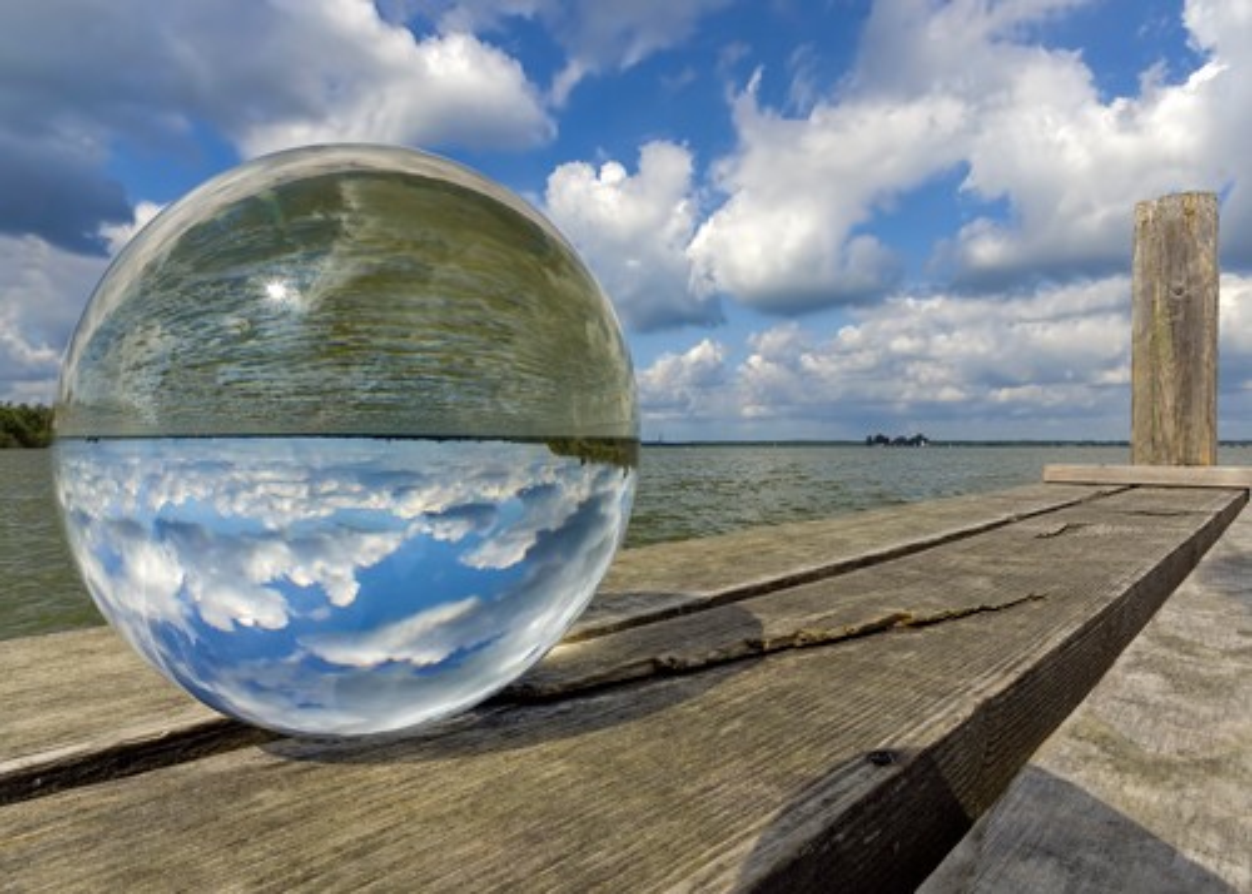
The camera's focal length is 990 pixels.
Work out how far the glass sphere @ (344,441) is from the camera's viewpoint.
Answer: Its depth is about 14.8 cm.
From this vantage point, how far off is the point at (151,266)?
Answer: It's roughly 15.7 cm from the lens.
What is the depth value of the point at (514,331)?
Answer: 16.0 cm, roughly.
How much is the distance from the point at (151,266) to the glass sphere @ (344,441)?
Answer: My estimate is 4.4 cm.
How far is the point at (456,657) from the point at (339,184)?
Answer: approx 7.7 cm
